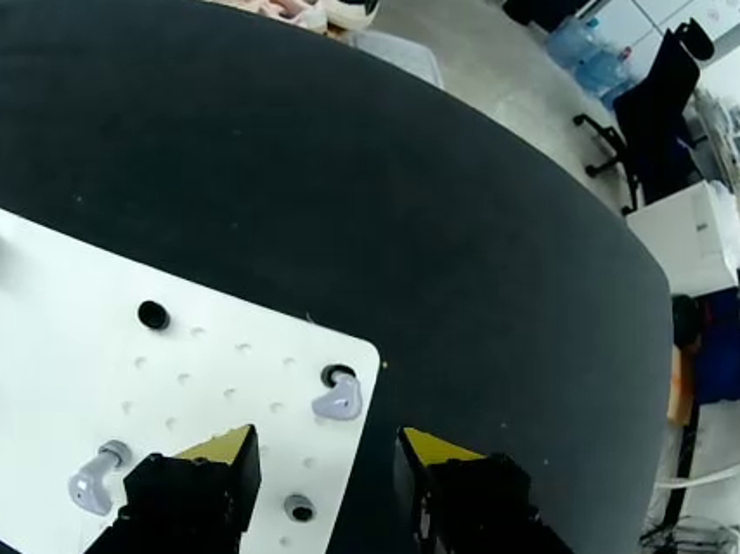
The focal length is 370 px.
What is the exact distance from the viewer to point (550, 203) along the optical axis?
0.855 feet

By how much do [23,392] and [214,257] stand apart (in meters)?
0.11

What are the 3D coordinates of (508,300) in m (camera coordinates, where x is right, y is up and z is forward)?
(0.086, -0.014, 0.216)

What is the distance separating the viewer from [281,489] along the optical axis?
134 millimetres

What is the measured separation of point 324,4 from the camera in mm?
512

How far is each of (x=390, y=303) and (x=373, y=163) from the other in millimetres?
81

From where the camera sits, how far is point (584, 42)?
5.879 feet

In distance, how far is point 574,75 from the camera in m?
2.07

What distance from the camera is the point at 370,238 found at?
188 millimetres

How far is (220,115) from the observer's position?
0.17 meters

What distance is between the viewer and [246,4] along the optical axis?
401mm

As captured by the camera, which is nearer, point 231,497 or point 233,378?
point 231,497

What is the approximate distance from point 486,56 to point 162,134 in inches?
79.46

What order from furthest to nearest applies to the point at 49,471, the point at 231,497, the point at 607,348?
1. the point at 607,348
2. the point at 49,471
3. the point at 231,497

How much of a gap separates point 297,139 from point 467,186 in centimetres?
11.0

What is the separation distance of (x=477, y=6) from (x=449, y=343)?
101.70 inches

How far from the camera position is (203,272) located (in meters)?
0.15

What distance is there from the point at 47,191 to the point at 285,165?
0.13 m

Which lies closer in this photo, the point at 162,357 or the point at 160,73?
the point at 162,357

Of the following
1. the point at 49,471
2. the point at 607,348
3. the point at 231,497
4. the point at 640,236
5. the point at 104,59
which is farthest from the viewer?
the point at 640,236

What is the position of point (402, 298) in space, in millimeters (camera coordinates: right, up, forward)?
(17, -11, 187)

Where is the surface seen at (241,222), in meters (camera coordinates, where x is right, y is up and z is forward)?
(-0.060, 0.026, 0.164)
